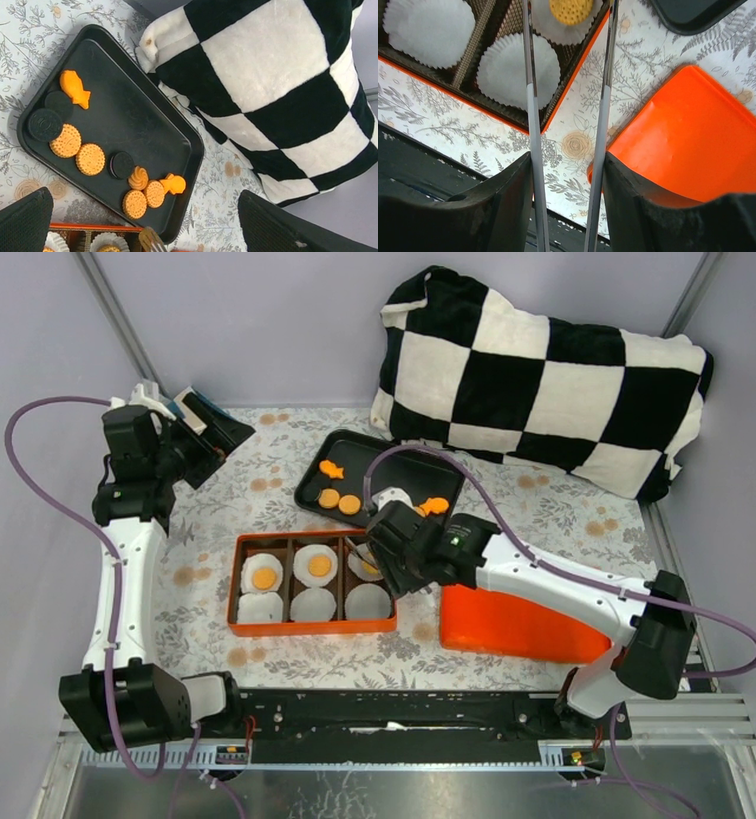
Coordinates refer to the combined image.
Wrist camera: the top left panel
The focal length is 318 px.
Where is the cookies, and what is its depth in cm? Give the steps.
Location: (91, 159)
Endpoints: (90, 143), (90, 175)
Size in the image = 175 - 143 = 32 px
Real size ≈ 4.8 cm
Depth = focal length × real size / size in the image = 318 × 4.8 / 32 = 47.7 cm
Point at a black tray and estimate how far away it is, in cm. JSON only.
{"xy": [131, 113], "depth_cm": 55.7}
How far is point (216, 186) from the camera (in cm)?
72.2
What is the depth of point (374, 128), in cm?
70.2
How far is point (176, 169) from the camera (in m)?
0.628
